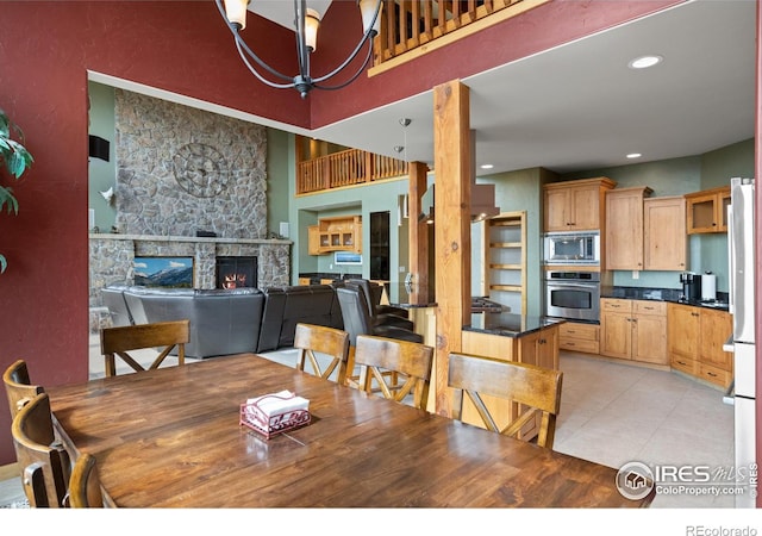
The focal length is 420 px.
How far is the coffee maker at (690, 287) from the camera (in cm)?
485.9
